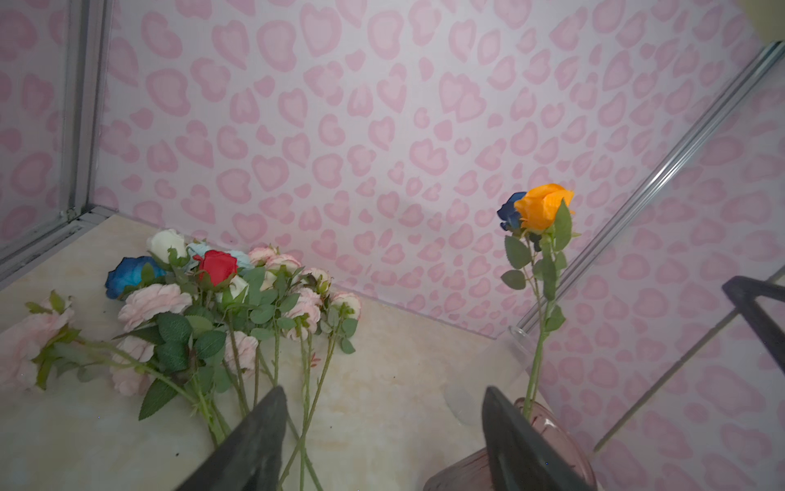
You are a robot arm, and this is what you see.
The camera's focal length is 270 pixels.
how far is the red rose off the gripper centerline, left or right? Measure in millimeters. Positive means left. -> 240
left/right distance from the fingertips to the pale pink flower near (156, 299)
Measure in millimeters. Positive means left. -> 276
Along the approach direction, how far is the dark blue bloom near (508, 213) past the fingertips? Measure in millimeters. -> 344
